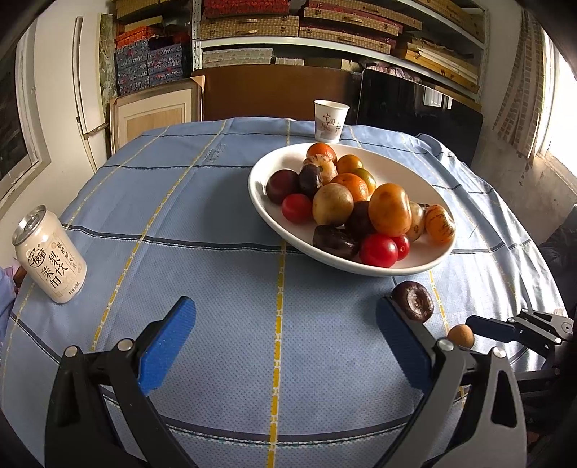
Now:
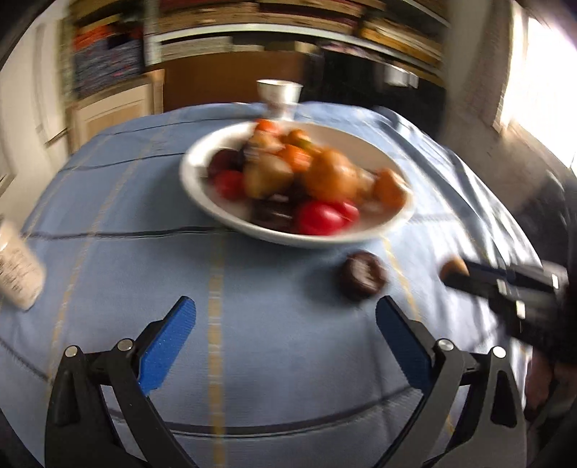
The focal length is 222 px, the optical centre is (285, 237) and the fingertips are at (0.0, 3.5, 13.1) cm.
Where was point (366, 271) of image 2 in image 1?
[413, 299]
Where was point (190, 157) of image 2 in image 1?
[252, 174]
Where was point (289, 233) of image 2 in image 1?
[352, 261]
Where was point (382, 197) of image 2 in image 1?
[431, 231]
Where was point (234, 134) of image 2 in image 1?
[290, 154]
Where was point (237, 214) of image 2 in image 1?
[301, 237]
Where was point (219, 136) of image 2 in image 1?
[279, 155]
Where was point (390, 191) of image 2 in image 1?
[439, 227]
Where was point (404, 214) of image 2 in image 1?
[449, 248]
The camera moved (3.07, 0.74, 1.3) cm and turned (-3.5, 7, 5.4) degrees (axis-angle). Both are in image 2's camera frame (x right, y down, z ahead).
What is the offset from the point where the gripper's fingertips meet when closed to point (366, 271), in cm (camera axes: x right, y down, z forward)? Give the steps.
Same point in image 1: (413, 299)
Lens distortion: too large to triangulate
Estimated depth ≈ 15.5 cm
Right of the camera ≈ 6.0 cm
Down from the camera ≈ 2.5 cm
Offset = (right, down, depth) - fingertips = (6.0, 2.5, 15.5) - (0.0, 3.5, 13.1) = (6.0, -1.0, 2.4) cm
Between the fingers? no
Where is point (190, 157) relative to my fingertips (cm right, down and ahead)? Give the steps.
Same point in image 1: (252, 174)
Lens distortion: too large to triangulate
Estimated depth ≈ 21.5 cm
Right of the camera ≈ -10.4 cm
Down from the camera ≈ -8.7 cm
Offset = (right, down, depth) - fingertips = (-10.4, -8.7, 21.5) - (0.0, 3.5, 13.1) = (-10.4, -12.2, 8.4) cm
Between the fingers? no
